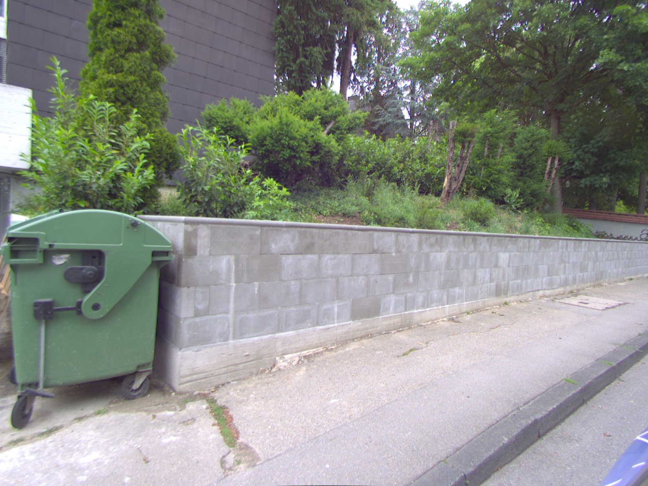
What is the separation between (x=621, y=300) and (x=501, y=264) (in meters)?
3.25

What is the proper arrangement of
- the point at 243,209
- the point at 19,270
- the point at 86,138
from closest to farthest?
the point at 19,270
the point at 86,138
the point at 243,209

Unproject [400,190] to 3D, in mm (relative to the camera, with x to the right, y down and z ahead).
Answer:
(1939, -1263, 10145)

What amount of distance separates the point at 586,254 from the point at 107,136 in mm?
10310

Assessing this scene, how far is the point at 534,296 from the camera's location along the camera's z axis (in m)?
7.81

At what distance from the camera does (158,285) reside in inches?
130

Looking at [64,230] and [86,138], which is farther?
[86,138]

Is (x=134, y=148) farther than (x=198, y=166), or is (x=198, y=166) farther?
(x=198, y=166)

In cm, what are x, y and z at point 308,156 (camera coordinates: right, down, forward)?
(-26, -138, 665)

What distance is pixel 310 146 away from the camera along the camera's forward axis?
6442mm

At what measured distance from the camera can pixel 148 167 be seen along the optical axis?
486cm

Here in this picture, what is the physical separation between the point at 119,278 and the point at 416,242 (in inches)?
143

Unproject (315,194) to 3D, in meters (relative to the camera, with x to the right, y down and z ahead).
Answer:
(-0.15, -0.85, 7.29)

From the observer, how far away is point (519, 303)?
7068 mm

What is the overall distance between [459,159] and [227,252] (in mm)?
8294

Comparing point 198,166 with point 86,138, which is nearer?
point 86,138

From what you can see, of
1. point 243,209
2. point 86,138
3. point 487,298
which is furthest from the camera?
point 487,298

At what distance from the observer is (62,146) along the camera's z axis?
412cm

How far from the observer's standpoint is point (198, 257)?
3.40 metres

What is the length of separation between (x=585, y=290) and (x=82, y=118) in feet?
33.0

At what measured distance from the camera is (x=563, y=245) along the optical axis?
28.2 ft

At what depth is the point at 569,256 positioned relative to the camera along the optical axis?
897cm

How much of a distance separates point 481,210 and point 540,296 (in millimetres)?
2377
